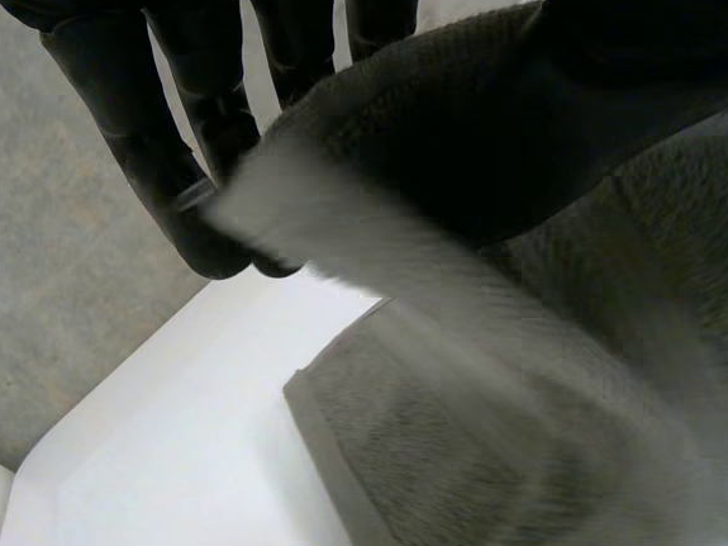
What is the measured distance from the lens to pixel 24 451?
1.817ft

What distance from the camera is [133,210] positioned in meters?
0.569

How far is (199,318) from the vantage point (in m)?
0.548

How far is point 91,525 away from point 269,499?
180 millimetres

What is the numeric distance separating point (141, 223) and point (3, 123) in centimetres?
16.1

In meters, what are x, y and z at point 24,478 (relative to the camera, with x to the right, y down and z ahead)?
(-0.349, 0.211, 0.500)

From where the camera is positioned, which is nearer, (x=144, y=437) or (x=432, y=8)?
(x=144, y=437)

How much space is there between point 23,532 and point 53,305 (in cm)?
23.5

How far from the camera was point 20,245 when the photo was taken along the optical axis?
52.1 centimetres

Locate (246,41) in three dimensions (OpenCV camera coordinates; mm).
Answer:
(-141, -278, 597)

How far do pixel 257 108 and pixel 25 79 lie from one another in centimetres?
24.2

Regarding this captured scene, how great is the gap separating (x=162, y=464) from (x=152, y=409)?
9.2 centimetres

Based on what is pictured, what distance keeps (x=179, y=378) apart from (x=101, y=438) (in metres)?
0.093

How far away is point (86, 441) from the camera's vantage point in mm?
469

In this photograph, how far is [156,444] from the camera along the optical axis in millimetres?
382

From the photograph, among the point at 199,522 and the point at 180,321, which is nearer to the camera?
the point at 199,522

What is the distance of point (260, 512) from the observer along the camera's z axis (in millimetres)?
259

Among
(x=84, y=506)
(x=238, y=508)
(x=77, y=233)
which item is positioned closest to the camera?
(x=238, y=508)

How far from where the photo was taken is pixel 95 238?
0.555 m

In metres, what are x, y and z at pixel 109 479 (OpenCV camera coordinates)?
(-0.201, 0.163, 0.385)

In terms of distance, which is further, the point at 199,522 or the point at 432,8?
the point at 432,8

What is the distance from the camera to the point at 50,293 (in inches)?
21.31

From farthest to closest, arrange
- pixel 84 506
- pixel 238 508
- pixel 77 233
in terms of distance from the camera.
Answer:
pixel 77 233 → pixel 84 506 → pixel 238 508
